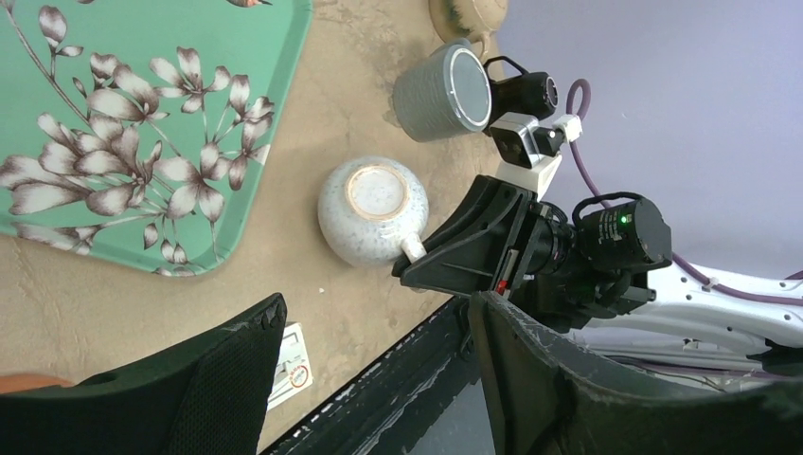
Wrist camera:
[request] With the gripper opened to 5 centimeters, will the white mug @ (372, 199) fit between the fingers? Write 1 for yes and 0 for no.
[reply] 0
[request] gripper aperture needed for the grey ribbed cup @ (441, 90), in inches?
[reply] 4.7 inches
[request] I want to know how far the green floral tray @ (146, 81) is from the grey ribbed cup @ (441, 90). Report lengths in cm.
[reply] 28.0 centimeters
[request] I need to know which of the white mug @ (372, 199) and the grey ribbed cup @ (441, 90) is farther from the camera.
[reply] the grey ribbed cup
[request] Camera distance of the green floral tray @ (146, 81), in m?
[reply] 0.283 meters
